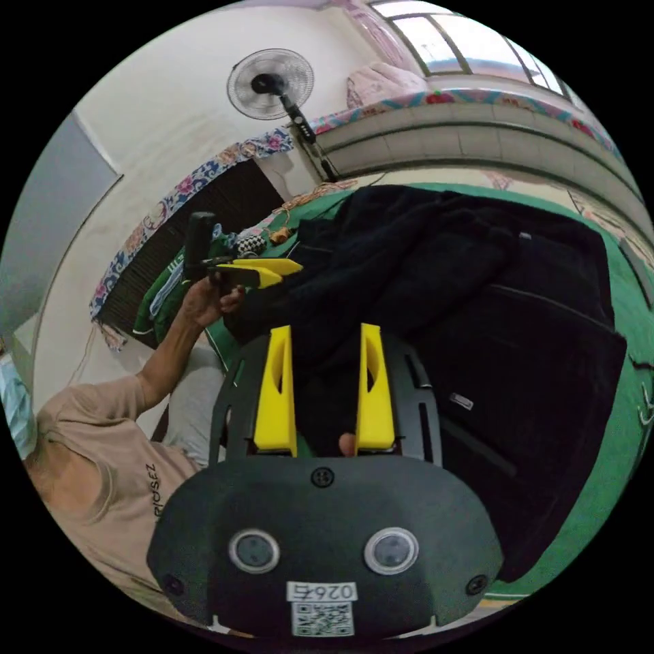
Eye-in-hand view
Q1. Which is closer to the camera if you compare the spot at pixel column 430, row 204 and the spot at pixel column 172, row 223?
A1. Measured from the camera, the closer of the spot at pixel column 430, row 204 and the spot at pixel column 172, row 223 is the spot at pixel column 430, row 204.

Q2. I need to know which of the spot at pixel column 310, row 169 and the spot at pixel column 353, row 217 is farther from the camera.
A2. Of the spot at pixel column 310, row 169 and the spot at pixel column 353, row 217, the one with the larger depth is the spot at pixel column 310, row 169.

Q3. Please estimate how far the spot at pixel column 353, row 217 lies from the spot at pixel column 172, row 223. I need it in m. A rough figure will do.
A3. The direct distance between the spot at pixel column 353, row 217 and the spot at pixel column 172, row 223 works out to 1.31 m.

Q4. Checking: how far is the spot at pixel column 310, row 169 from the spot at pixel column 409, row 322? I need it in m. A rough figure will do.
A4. A string stretched from the spot at pixel column 310, row 169 to the spot at pixel column 409, row 322 would measure 2.03 m.

